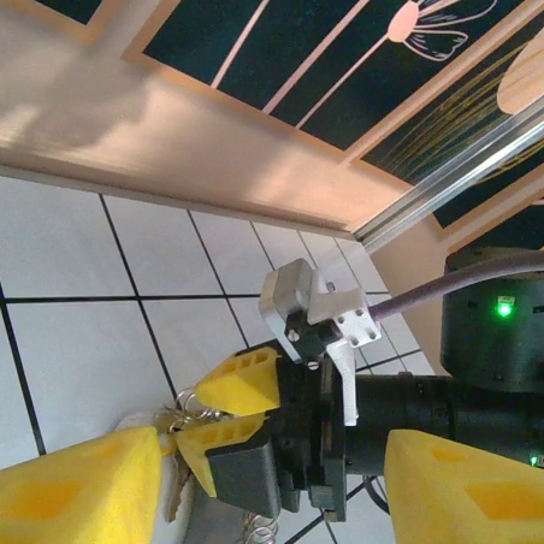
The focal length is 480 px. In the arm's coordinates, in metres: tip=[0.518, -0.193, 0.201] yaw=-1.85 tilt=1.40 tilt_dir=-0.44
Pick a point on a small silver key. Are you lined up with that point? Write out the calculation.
Small silver key: at (181, 468)
Going straight down, the gripper lands: below the image
Error right in the image ~ 0.097 m
Error up in the image ~ 0.104 m
Image right, in the arm's axes = (cos(yaw), sin(yaw)) = (cos(-1.85), sin(-1.85)) = (-0.276, -0.961)
Image up, in the arm's axes = (-sin(yaw), cos(yaw)) = (0.961, -0.276)
Move = error right * image right + error up * image up = 0.097 * (-0.276, -0.961) + 0.104 * (0.961, -0.276) = (0.073, -0.122) m
New position = tip + move = (0.518, -0.193) + (0.073, -0.122) = (0.591, -0.315) m
Distance to move = sqrt(0.073**2 + (-0.122)**2) = 0.142 m
Lined up (within 0.02 m)? 0.142 >= 0.02, so no
